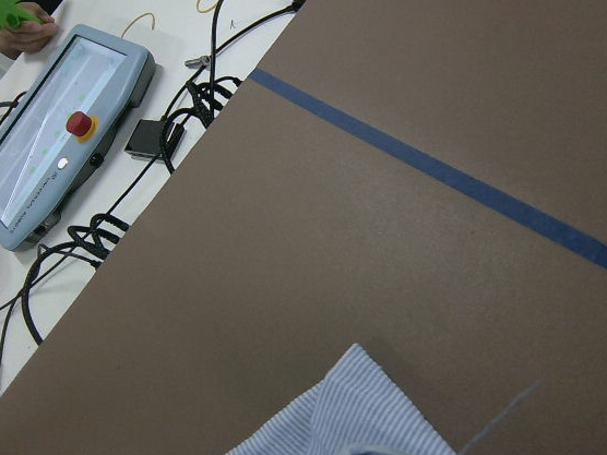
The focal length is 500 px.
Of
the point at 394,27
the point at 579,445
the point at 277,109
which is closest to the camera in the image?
the point at 579,445

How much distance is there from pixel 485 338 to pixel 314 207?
0.123m

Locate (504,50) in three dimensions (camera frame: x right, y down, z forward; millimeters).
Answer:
(113, -99, 281)

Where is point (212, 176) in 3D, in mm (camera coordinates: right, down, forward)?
(-65, -37, 358)

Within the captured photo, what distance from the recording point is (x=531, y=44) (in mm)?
275

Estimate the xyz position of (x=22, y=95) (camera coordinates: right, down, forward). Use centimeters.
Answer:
(-44.3, -20.8, 78.9)

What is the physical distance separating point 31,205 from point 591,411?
610 mm

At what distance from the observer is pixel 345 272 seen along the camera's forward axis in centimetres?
27.6

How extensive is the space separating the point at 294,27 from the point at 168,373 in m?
0.261

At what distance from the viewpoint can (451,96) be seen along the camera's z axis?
28.7 centimetres

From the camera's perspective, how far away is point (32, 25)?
81.4 centimetres

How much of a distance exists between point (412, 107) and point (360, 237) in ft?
0.278

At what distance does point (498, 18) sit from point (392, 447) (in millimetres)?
242

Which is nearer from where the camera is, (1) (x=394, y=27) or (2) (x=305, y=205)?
(2) (x=305, y=205)

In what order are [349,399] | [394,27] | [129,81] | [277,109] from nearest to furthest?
1. [349,399]
2. [394,27]
3. [277,109]
4. [129,81]

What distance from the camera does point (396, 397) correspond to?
215 millimetres

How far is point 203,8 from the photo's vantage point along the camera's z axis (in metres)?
0.653

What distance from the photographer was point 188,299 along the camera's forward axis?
1.062 ft

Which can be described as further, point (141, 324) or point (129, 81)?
point (129, 81)

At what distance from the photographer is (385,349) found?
0.809ft

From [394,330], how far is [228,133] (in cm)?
19.6

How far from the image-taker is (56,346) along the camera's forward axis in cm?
36.8

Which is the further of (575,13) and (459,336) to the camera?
(575,13)
